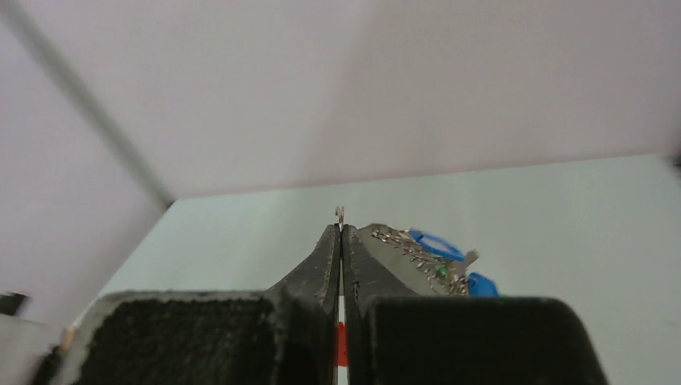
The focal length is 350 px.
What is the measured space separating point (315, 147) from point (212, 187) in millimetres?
341

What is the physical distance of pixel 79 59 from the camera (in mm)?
746

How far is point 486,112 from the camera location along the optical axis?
61.1 cm

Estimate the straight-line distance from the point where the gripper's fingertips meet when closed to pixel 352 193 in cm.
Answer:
60.6

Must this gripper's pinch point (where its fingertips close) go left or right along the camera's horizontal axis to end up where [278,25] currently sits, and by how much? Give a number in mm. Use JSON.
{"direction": "left", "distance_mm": 112}

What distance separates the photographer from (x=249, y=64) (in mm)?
659

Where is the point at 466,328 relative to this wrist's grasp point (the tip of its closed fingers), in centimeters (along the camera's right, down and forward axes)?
(1.2, -0.4, -11.7)

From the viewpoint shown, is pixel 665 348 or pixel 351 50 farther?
pixel 351 50

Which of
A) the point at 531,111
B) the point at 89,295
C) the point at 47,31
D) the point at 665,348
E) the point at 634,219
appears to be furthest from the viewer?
the point at 89,295

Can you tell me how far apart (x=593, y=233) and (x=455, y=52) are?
346 mm

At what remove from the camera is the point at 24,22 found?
706 mm

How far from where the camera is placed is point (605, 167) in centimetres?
58.9

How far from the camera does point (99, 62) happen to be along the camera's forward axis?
738mm

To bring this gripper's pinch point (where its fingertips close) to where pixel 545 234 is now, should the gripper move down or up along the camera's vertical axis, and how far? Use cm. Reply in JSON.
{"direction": "down", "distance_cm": 4.5}

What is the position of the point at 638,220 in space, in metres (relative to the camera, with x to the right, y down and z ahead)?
(0.428, 0.038, 0.496)

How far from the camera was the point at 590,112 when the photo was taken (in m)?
0.571

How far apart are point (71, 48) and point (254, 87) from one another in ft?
1.370

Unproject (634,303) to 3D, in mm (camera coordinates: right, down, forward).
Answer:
(353, 133, 414)

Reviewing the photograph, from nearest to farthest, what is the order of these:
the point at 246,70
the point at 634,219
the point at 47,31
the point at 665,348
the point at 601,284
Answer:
the point at 665,348 → the point at 601,284 → the point at 634,219 → the point at 246,70 → the point at 47,31

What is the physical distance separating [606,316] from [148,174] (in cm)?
101.4

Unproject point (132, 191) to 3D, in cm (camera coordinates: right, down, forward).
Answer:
(-56.2, -0.7, 91.5)

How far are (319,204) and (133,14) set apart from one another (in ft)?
1.686

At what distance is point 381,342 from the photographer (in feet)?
0.110

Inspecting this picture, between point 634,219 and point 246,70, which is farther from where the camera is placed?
point 246,70

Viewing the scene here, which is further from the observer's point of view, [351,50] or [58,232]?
[58,232]

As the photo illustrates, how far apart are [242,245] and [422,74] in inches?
19.34

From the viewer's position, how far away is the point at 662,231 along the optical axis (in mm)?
473
